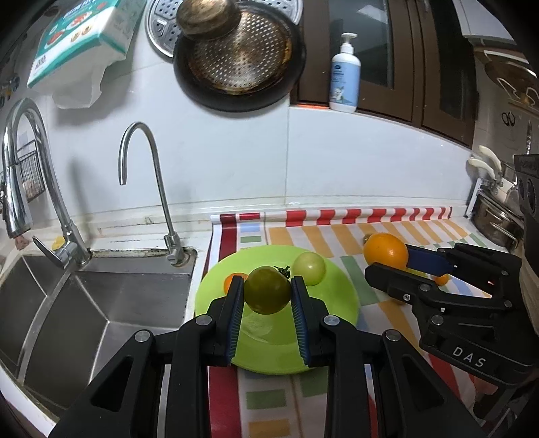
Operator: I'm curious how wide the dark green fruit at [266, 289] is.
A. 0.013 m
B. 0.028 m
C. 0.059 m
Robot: B
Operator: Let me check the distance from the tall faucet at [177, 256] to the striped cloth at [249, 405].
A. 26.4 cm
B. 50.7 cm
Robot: A
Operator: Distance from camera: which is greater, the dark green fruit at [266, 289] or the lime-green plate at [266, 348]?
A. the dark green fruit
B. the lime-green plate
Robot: B
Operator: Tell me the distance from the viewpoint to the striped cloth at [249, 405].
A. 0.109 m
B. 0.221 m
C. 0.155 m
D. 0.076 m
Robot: C
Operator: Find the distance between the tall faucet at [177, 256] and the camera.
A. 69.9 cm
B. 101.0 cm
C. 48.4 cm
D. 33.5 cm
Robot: D
